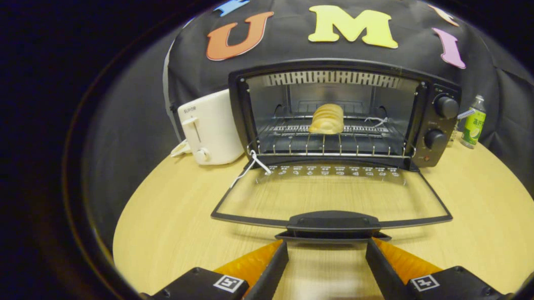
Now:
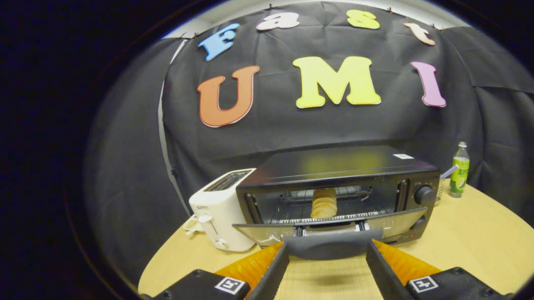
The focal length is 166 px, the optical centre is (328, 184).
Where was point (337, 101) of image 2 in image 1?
[352, 39]
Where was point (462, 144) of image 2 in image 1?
[479, 97]
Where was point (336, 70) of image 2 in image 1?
[354, 17]
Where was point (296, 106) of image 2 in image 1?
[307, 40]
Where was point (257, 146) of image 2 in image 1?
hidden
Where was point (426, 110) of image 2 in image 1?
[445, 65]
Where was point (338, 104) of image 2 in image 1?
[352, 42]
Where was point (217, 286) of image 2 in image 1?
on the gripper
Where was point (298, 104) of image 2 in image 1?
[310, 38]
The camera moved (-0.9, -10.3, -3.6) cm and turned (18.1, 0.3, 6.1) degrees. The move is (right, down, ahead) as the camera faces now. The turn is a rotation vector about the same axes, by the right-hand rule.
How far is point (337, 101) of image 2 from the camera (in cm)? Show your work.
Match in image 1: (352, 39)
Lens distortion: too large to triangulate
Depth ≈ 55.0 cm
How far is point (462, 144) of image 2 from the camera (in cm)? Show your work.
Match in image 1: (479, 97)
Lens distortion: too large to triangulate
Depth ≈ 38.1 cm
